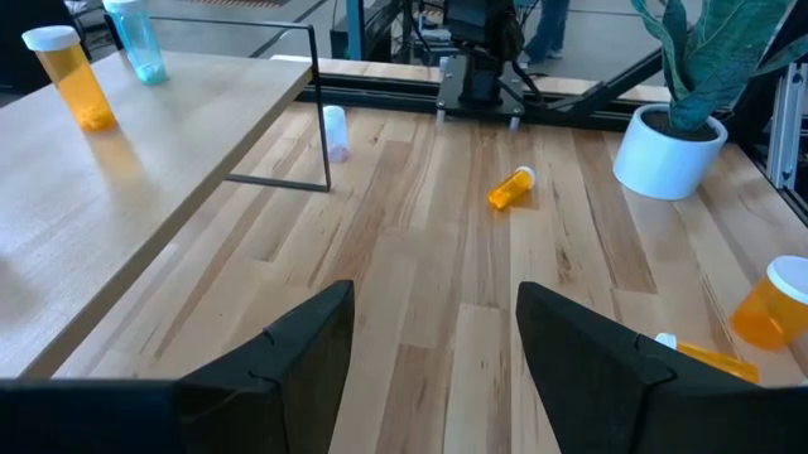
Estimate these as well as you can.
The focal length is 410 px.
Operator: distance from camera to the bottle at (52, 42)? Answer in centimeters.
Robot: The z-distance from the camera to the bottle at (52, 42) is 24.9 cm.
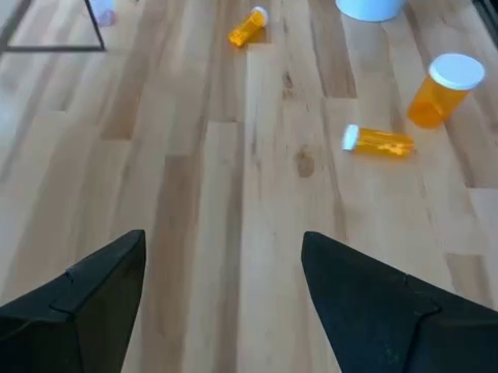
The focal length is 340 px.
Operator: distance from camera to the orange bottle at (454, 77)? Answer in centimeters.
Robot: The z-distance from the camera to the orange bottle at (454, 77) is 32.5 cm.
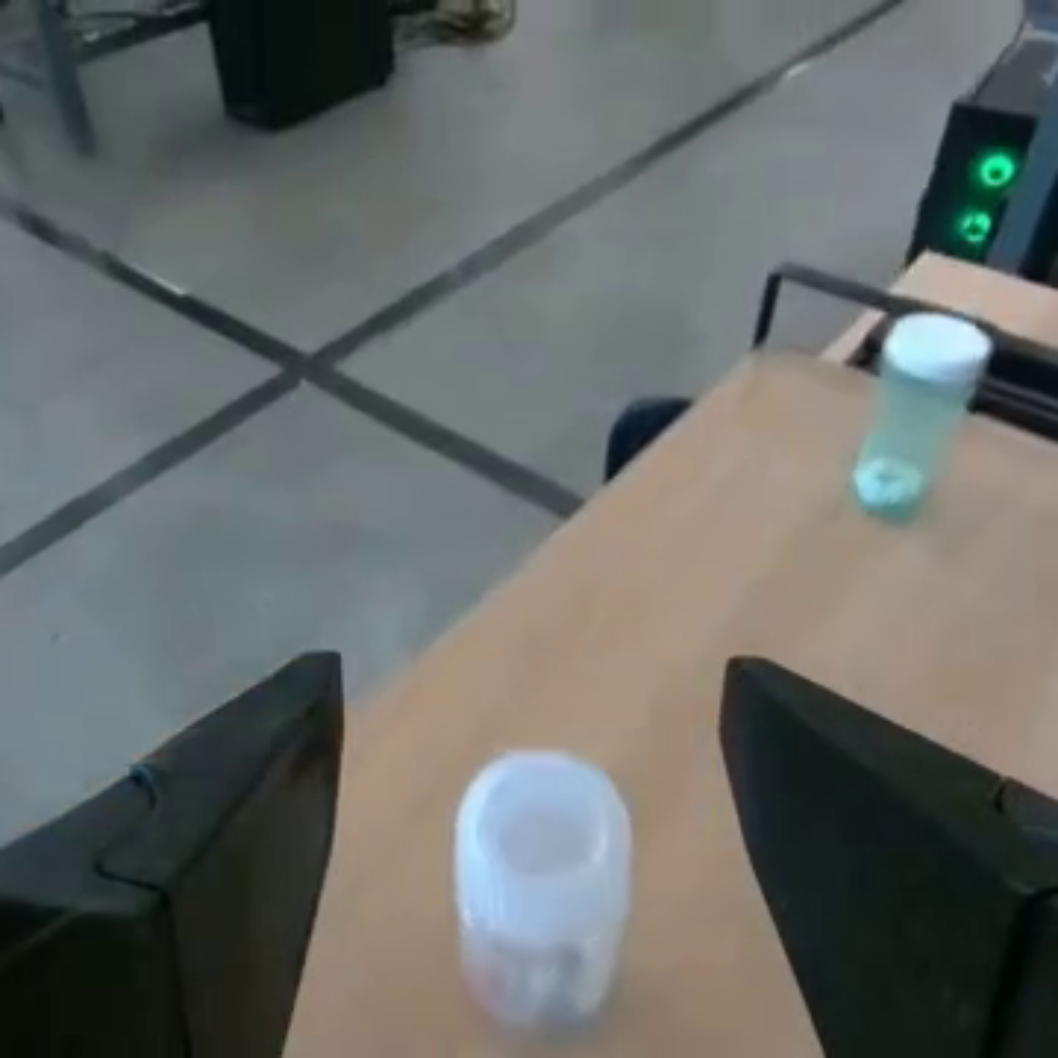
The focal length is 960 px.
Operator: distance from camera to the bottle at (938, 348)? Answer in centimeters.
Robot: The z-distance from the camera to the bottle at (938, 348) is 27.2 cm.
